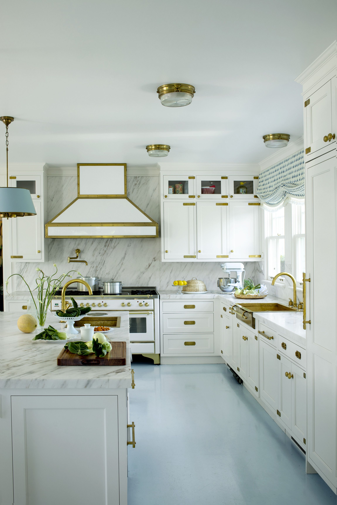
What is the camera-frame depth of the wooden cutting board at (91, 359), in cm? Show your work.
Opposite edges: (59, 354), (126, 354)
Physical size across the view ~ 32.9 cm
Apparent size = 126 - 59 = 67 px
Focal length ~ 380 px
Depth = focal length * physical size / apparent size = 380 * 32.9 / 67 = 186.6 cm
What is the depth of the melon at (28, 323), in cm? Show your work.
Opposite edges: (17, 323), (37, 323)
Physical size across the view ~ 13.5 cm
Apparent size = 37 - 17 = 20 px
Depth = focal length * physical size / apparent size = 380 * 13.5 / 20 = 256.5 cm
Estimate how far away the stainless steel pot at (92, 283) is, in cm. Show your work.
Opposite edges: (76, 284), (98, 284)
Physical size across the view ~ 28.7 cm
Apparent size = 98 - 76 = 22 px
Depth = focal length * physical size / apparent size = 380 * 28.7 / 22 = 495.7 cm
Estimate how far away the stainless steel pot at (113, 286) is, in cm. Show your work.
Opposite edges: (102, 285), (122, 285)
Physical size across the view ~ 24.6 cm
Apparent size = 122 - 102 = 20 px
Depth = focal length * physical size / apparent size = 380 * 24.6 / 20 = 467.4 cm
